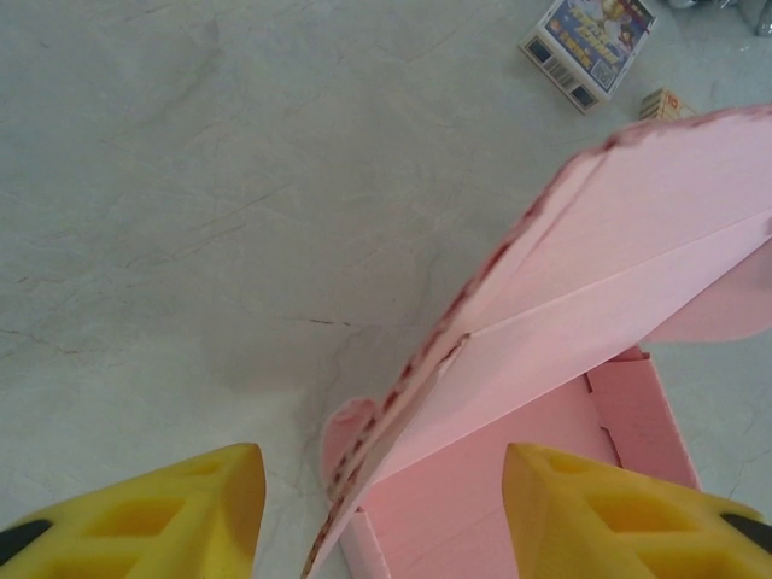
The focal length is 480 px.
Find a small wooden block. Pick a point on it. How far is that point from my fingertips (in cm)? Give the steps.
Where the fingertips would meet: at (383, 470), depth: about 9.3 cm
Small wooden block: at (667, 105), depth: about 29.5 cm
Forward = object depth - fingertip depth = 29.5 - 9.3 = 20.2 cm
Right of the fingertips: about 18.1 cm
Down from the fingertips: about -15.2 cm
Total distance = sqrt(forward^2 + right^2 + down^2) = sqrt(20.2^2 + 18.1^2 + (-15.2)^2) = 31.1 cm
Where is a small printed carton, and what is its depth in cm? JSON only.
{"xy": [589, 48], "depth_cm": 27.0}
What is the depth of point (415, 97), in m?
0.24
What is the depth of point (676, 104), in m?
0.30
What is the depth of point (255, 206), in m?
0.20
